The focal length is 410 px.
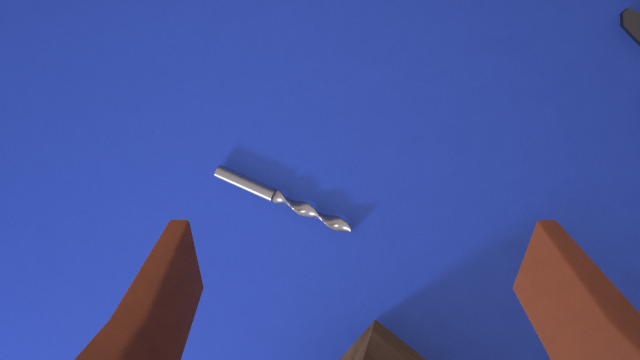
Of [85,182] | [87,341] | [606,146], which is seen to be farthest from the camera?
[87,341]

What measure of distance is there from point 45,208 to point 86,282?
0.043 meters

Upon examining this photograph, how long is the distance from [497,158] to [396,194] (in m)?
0.037

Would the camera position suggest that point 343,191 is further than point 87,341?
No

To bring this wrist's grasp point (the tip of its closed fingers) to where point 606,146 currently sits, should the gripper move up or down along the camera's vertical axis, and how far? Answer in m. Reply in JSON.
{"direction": "up", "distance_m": 0.029}

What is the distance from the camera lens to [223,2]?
6.21 inches

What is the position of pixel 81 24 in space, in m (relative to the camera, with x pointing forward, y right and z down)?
(0.179, -0.105, -0.068)

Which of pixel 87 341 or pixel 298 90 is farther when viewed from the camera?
pixel 87 341

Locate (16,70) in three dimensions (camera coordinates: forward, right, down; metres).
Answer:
(0.195, -0.145, -0.052)

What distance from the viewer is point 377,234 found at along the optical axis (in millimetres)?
160

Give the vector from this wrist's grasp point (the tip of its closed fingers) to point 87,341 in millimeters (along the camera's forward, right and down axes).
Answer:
(127, -136, 70)

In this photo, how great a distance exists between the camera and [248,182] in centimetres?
16.6

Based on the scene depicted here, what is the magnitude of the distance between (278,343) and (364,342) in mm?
47

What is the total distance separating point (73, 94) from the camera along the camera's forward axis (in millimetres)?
188

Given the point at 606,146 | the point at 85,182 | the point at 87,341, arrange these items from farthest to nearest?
the point at 87,341
the point at 85,182
the point at 606,146

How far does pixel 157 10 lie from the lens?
16.7 cm

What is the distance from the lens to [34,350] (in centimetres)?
23.6

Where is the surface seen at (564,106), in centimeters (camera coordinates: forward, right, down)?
(13.2, 7.9, -2.4)

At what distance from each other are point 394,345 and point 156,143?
0.132 metres

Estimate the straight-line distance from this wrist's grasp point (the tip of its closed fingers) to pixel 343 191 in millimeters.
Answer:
67

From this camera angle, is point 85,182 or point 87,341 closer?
point 85,182

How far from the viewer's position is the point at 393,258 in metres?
0.160

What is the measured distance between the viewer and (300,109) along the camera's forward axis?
0.158 m

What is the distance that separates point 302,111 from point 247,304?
9.2 centimetres

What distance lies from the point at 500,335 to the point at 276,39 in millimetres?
141

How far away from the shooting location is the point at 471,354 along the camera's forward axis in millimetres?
160
